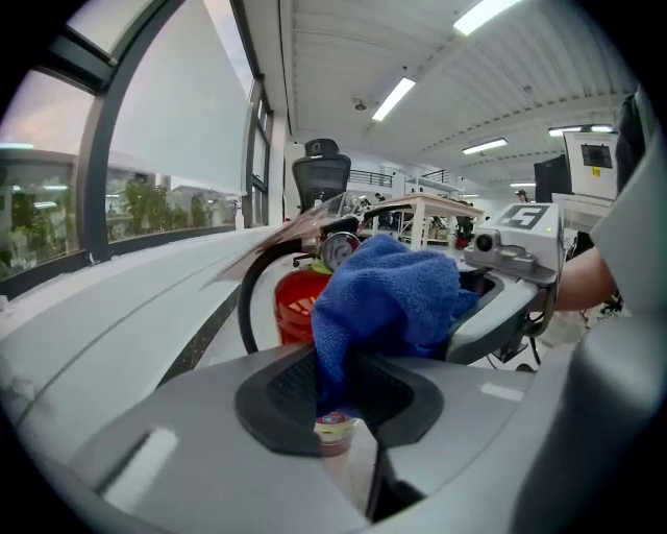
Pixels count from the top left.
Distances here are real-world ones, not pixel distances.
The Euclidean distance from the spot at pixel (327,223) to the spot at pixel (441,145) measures 5205 mm.
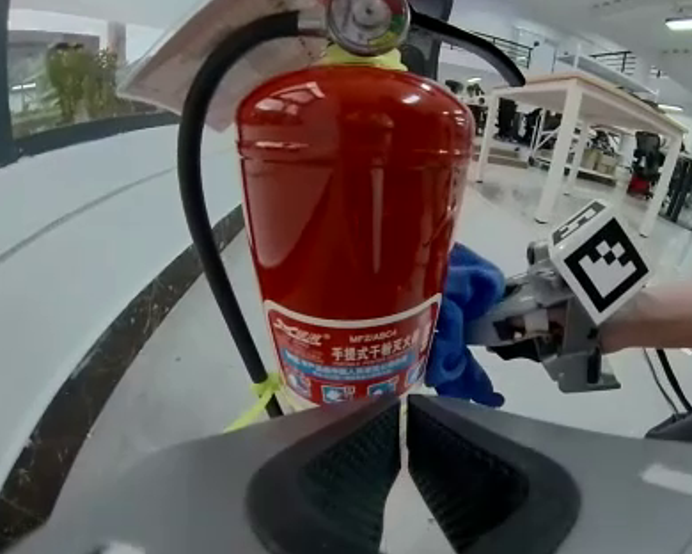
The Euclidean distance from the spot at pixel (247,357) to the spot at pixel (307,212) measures 143 mm.
